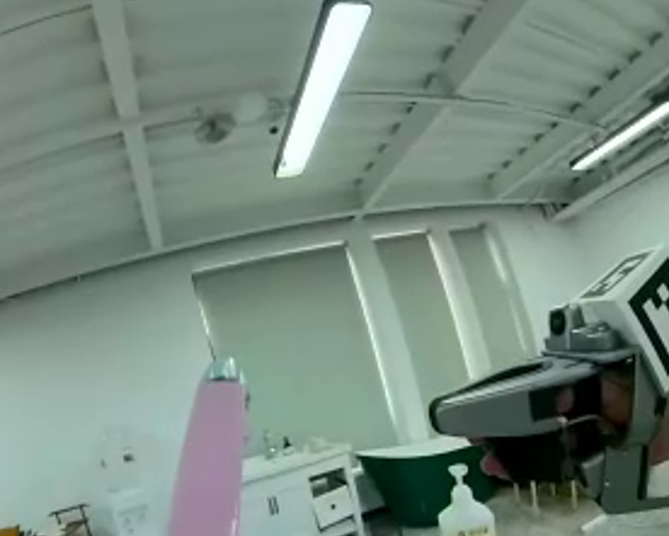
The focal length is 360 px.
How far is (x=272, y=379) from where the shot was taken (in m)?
3.077

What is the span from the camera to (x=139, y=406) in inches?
97.00

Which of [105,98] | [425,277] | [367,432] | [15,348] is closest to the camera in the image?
[105,98]

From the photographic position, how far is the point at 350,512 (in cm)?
231.8

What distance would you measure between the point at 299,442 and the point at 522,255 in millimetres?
3431

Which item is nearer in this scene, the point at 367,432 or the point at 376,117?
the point at 376,117

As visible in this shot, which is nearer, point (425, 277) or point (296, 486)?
point (296, 486)

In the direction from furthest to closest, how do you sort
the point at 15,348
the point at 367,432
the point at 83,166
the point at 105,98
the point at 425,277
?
1. the point at 425,277
2. the point at 367,432
3. the point at 15,348
4. the point at 83,166
5. the point at 105,98

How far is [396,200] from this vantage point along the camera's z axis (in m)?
3.871

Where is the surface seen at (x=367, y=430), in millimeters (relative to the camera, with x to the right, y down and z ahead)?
(368, 1452, 3270)

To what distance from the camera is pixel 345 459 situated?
2471 mm

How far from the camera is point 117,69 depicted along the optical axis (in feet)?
4.369

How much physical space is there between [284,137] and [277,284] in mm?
1616

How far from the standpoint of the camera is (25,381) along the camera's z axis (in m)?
2.141

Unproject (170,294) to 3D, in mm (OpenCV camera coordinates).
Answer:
(-1362, 172, 2950)

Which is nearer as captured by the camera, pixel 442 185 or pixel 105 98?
pixel 105 98

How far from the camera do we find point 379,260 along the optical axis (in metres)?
3.889

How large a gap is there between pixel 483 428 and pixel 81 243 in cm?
311.8

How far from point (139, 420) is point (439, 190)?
369.4 centimetres

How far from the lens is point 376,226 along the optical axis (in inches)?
158.95

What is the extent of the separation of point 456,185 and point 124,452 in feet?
13.585

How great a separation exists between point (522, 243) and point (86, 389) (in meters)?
4.980

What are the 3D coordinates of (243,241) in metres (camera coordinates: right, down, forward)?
(-0.811, -0.266, 3.429)
